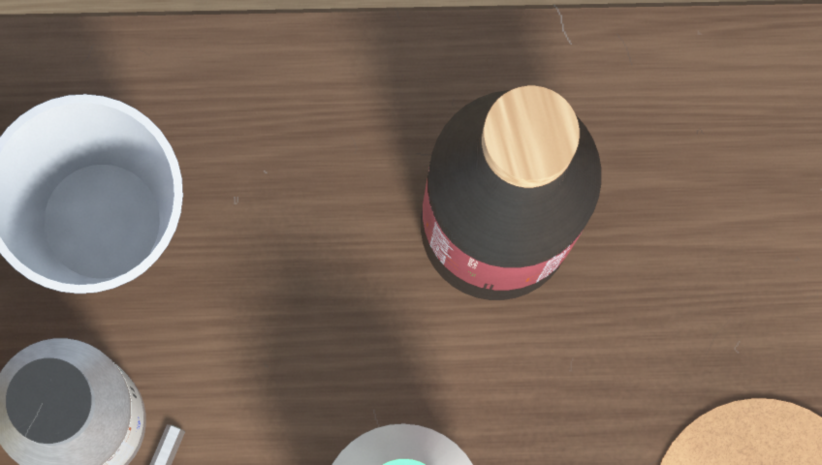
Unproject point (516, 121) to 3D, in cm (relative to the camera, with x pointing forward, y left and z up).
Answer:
(89.7, -3.3, 3.5)

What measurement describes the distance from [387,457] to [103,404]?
0.103m

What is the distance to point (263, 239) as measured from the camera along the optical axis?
1123 millimetres

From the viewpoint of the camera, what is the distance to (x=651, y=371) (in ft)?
3.673

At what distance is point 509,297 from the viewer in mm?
1116

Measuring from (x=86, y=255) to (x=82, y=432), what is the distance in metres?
0.129

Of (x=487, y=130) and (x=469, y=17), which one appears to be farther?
(x=469, y=17)

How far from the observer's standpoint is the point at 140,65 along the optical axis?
1.131 m

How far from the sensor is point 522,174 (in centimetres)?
89.5

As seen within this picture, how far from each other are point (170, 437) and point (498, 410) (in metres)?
0.129

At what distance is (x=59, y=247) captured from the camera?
43.98 inches

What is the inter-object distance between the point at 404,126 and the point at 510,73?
47 mm

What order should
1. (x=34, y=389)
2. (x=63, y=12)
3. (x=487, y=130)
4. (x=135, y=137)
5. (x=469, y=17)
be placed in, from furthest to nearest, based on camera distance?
(x=63, y=12) > (x=469, y=17) > (x=135, y=137) > (x=34, y=389) > (x=487, y=130)

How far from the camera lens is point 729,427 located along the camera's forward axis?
3.653 feet

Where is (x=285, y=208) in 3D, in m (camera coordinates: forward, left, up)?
(1.125, 0.050, 0.009)

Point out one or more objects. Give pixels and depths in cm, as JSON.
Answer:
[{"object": "cup", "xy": [86, 194], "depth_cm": 112.0}]

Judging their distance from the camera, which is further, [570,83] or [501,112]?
[570,83]

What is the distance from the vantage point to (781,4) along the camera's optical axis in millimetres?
1139
